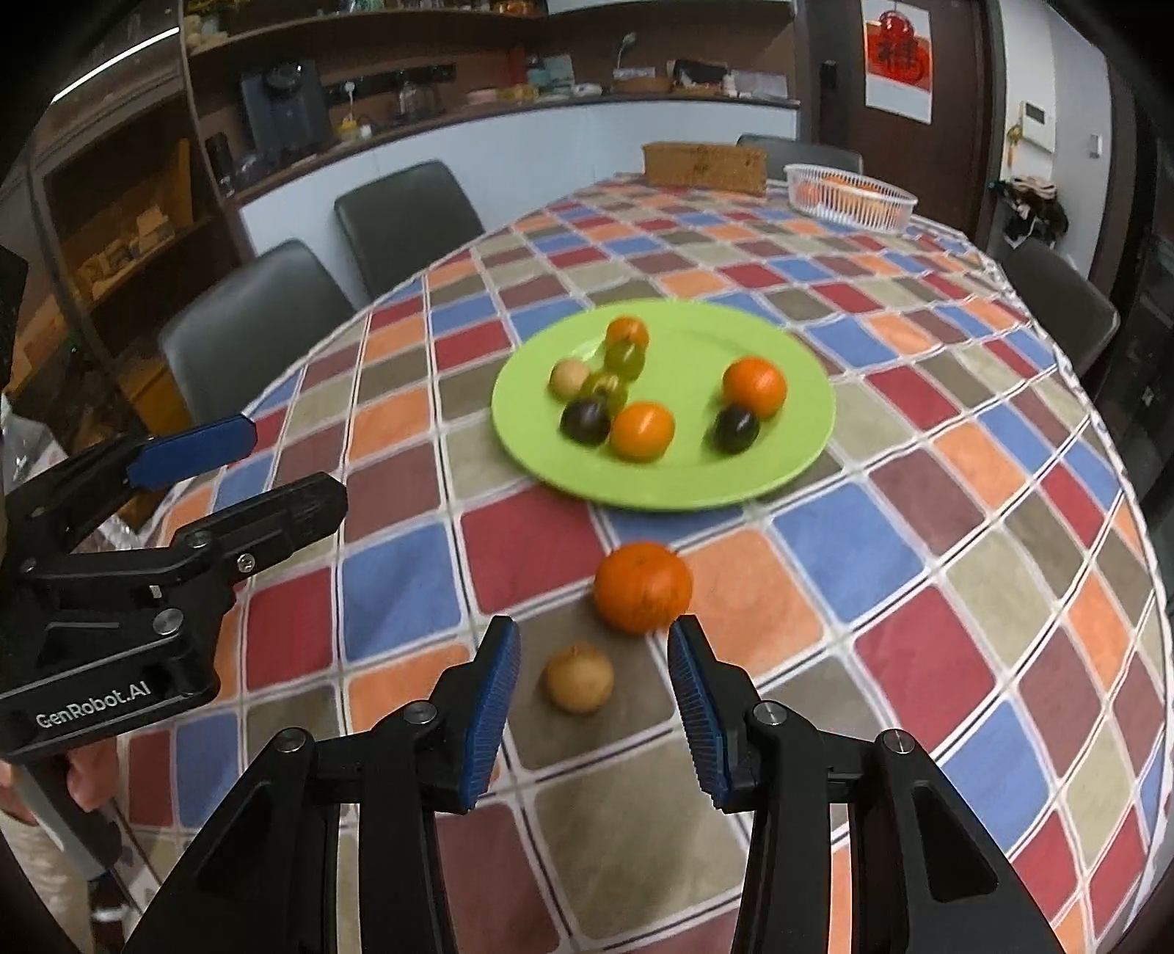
Operator: Suppose the white basket at (851, 197) gets nudged to the right in the picture; would it end up more centred?
Robot: no
Operator: Someone facing the camera is told to glance toward the green plate at (800, 411). With 12 o'clock straight ahead, should they glance nearer 3 o'clock or 9 o'clock?
Robot: 9 o'clock
